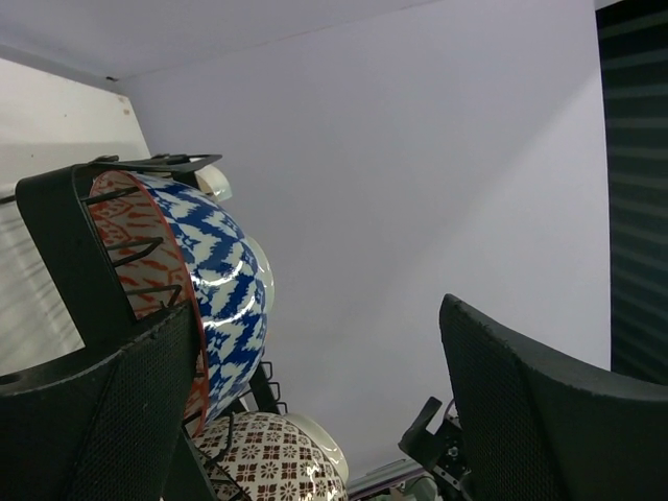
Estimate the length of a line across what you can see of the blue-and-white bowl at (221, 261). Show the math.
True span: about 8.5 cm
Edges: (186, 185), (245, 384)
Span in the image = sqrt((245 - 186)^2 + (384 - 185)^2) = 208 px
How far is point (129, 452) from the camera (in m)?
0.095
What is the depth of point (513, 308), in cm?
100.1
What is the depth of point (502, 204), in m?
0.912
